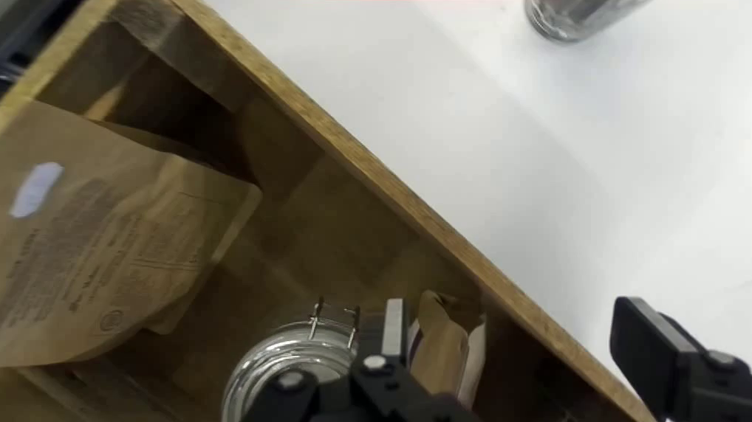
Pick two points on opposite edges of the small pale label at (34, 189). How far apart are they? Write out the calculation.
Physical size ≈ 2.6 cm
Edges: (16, 217), (53, 162)
Size in pixels = √((53 − 16)² + (217 − 162)²) = 66 px
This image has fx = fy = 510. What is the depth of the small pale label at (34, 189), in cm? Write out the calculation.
Distance = focal length × physical size ÷ size in pixels = 510 × 2.6 ÷ 66 = 20.1 cm
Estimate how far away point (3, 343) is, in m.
0.22
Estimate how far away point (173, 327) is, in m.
0.36
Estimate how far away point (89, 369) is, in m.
0.31
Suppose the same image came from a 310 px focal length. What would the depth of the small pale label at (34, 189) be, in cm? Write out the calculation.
Distance = focal length × physical size ÷ size in pixels = 310 × 2.6 ÷ 66 = 12.2 cm
